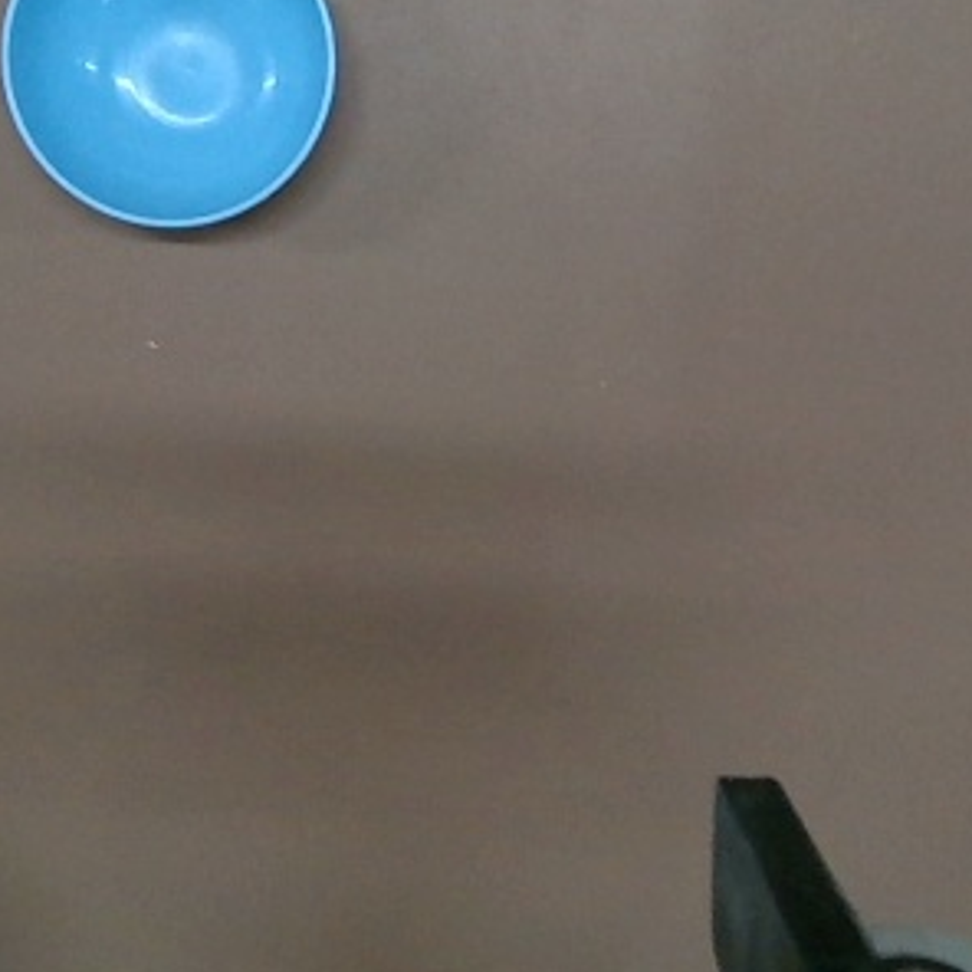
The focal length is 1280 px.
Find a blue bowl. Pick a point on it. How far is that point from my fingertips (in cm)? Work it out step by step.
Where the fingertips would meet: pixel (344, 804), depth ≈ 16.4 cm
Blue bowl: pixel (169, 31), depth ≈ 55.1 cm
Forward = object depth − fingertip depth = 55.1 − 16.4 = 38.7 cm
Right of the fingertips ≈ -10.0 cm
Down from the fingertips ≈ -18.9 cm
Distance = √(forward² + right² + down²) = √(38.7² + (-10.0)² + (-18.9)²) = 44.2 cm
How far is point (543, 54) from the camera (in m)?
0.567
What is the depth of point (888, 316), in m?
0.585
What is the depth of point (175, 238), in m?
0.574
